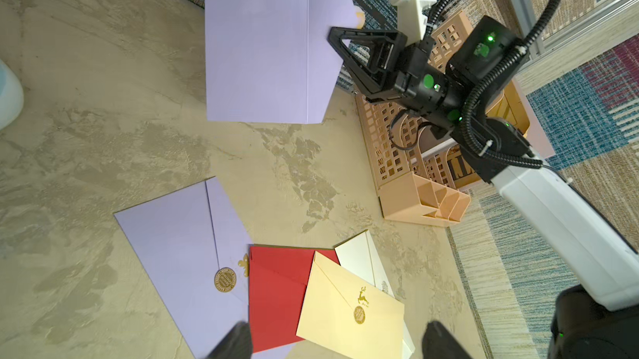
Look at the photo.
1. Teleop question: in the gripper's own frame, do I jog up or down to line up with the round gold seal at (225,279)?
down
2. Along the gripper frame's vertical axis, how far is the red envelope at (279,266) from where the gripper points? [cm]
15.5 down
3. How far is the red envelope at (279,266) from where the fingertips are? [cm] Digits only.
26.5
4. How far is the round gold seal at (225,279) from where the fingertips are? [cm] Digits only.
24.0
